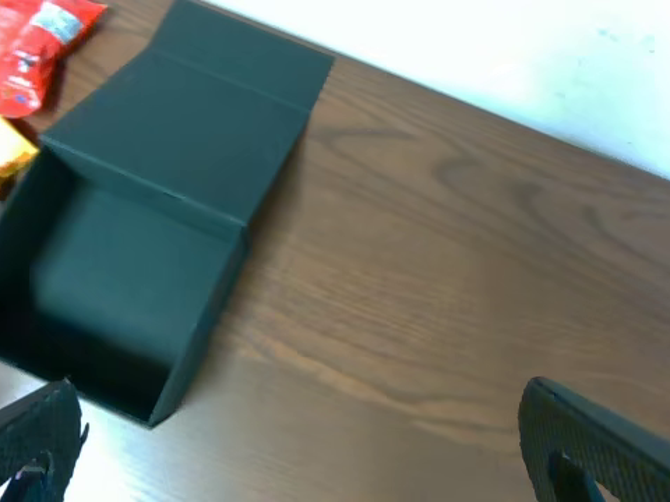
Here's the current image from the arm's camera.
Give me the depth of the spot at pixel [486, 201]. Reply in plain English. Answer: Its depth is about 20.1 in.
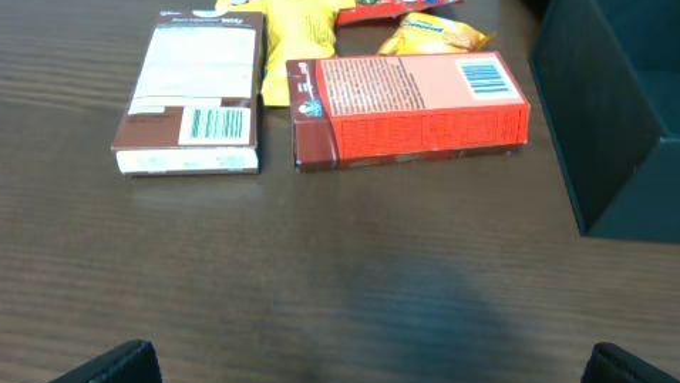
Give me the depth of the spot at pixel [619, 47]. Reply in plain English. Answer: Its depth is about 9.5 in.
